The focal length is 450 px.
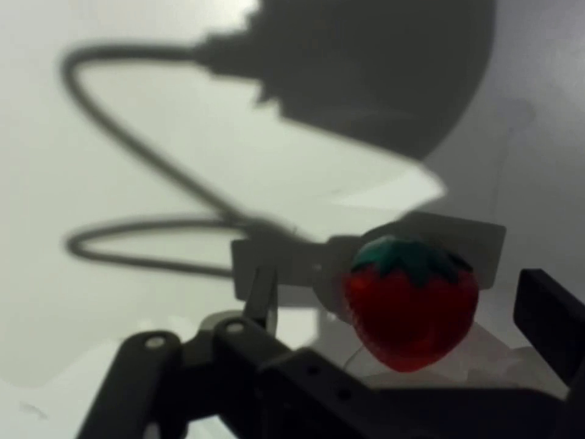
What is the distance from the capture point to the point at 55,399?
225 millimetres

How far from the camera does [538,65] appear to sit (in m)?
0.144

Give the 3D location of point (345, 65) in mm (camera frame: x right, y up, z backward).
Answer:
(18, 52, -151)

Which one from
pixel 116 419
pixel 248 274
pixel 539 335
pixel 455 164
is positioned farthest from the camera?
pixel 248 274

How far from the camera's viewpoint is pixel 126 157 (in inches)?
6.81

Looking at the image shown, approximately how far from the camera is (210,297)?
19.3 centimetres

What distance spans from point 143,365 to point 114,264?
4.00 inches

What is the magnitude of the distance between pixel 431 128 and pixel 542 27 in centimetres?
4.5

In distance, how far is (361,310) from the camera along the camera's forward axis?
0.507 feet

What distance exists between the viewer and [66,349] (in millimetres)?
212

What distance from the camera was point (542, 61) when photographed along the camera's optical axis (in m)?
0.144

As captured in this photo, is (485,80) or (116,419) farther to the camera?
(485,80)

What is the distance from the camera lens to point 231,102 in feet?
0.527

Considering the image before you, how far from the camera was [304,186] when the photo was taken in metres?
0.169

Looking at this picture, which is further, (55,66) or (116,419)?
(55,66)

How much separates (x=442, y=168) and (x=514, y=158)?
25 millimetres

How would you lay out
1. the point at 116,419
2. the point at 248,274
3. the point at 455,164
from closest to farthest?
the point at 116,419 < the point at 455,164 < the point at 248,274

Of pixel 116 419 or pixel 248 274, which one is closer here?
pixel 116 419

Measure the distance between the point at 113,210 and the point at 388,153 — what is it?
0.110m

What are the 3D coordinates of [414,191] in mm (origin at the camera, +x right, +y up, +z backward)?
(46, 10, -165)

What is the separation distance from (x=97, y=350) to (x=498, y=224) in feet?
0.602

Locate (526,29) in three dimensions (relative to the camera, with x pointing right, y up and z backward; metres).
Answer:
(0.075, 0.061, -0.141)

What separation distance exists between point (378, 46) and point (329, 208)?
0.060m
